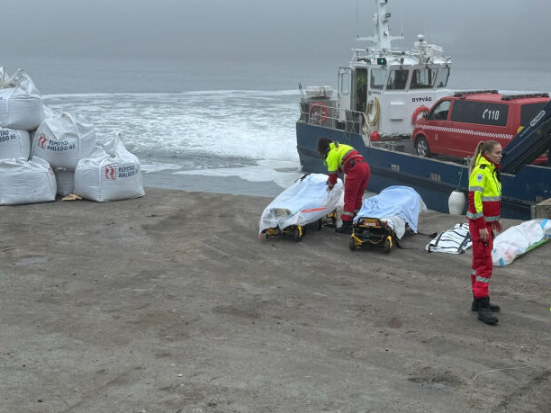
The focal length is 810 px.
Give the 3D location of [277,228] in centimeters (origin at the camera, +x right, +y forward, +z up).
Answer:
(3, 1013, -28)

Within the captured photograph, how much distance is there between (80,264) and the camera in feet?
30.2

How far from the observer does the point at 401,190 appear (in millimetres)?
10768

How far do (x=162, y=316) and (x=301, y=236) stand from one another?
309 cm

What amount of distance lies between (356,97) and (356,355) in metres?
14.8

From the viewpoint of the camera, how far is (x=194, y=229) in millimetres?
10968

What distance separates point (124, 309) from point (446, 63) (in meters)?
14.2

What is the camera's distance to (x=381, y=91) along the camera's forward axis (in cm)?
1975

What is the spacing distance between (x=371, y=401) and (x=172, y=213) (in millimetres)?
7068

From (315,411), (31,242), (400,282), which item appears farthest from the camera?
(31,242)

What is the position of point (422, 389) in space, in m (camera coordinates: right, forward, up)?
(1.02, 5.55, -1.26)

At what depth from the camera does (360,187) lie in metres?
10.3

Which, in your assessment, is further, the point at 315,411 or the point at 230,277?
the point at 230,277

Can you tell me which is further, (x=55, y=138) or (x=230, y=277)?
(x=55, y=138)

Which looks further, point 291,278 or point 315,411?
point 291,278

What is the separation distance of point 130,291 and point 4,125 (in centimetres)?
527

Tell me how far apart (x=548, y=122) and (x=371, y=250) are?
5.14 meters

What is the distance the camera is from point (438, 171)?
54.7ft

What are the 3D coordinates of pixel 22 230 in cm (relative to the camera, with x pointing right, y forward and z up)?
(-332, 1085, -32)

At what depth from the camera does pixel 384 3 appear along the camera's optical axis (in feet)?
69.5

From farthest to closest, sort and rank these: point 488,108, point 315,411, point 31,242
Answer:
point 488,108 → point 31,242 → point 315,411

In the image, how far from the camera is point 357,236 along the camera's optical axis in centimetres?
962

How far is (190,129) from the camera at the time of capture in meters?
41.6
